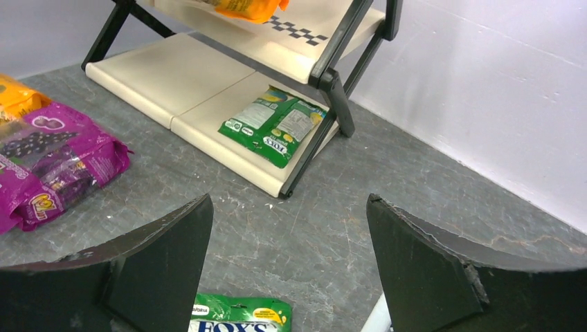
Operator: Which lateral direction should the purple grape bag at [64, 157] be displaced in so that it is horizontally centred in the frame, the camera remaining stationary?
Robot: right
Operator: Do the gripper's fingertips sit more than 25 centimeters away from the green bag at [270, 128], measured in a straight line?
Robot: yes
